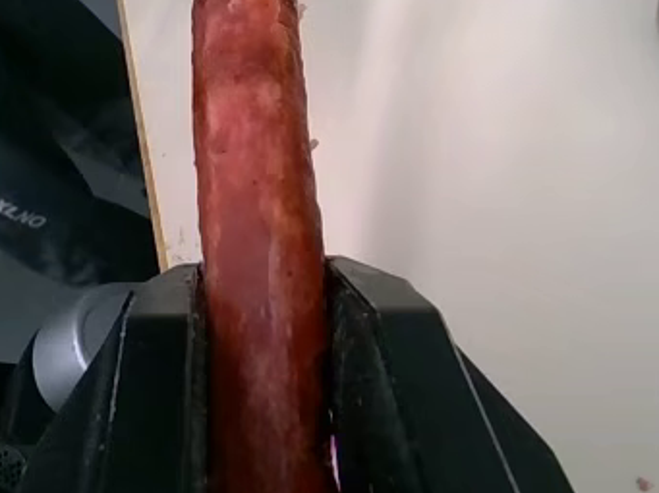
* **sensor-to-sausage at (259, 240) distance:** 0.081 m
* **sensor-to-surface at (4, 205) distance:** 0.708 m
* **sensor-to-surface at (642, 198) distance:** 0.191 m
* **sensor-to-surface at (439, 426) distance:** 0.066 m
* **sensor-to-surface at (429, 203) distance:** 0.220 m
* **sensor-to-surface at (402, 391) distance:** 0.068 m
